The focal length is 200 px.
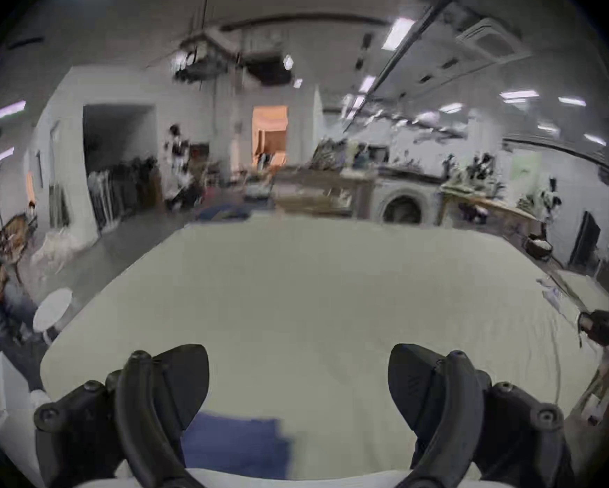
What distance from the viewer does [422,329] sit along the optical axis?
1.250 feet

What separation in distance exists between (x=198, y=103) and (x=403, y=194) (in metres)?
5.954

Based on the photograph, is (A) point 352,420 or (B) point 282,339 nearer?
(A) point 352,420

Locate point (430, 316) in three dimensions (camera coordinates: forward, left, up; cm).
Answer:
(41.5, -31.9, -17.8)

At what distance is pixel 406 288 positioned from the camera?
517 millimetres

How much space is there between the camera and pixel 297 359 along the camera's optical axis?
12.51 inches

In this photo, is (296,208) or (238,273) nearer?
(238,273)

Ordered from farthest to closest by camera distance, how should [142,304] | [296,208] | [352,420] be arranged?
[296,208]
[142,304]
[352,420]

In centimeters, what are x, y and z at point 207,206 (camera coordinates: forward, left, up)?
(331.0, 176.6, 70.0)

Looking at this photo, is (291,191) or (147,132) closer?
(291,191)

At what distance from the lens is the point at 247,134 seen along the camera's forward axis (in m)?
5.632

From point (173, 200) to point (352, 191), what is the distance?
3020 millimetres

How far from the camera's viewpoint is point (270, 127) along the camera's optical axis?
5.737 meters

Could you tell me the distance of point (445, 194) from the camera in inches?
54.91

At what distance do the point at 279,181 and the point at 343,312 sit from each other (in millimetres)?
1397

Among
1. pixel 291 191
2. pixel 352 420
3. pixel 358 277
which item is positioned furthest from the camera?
pixel 291 191

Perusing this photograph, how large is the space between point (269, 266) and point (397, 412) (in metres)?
0.487

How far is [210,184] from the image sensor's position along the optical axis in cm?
396.9

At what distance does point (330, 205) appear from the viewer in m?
1.819

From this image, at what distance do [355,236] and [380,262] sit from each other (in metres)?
0.211

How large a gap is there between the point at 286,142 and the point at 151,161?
13.238 feet

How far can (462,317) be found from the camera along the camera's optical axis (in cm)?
40.2

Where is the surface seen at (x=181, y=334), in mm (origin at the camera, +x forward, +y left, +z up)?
(331, 253, -184)
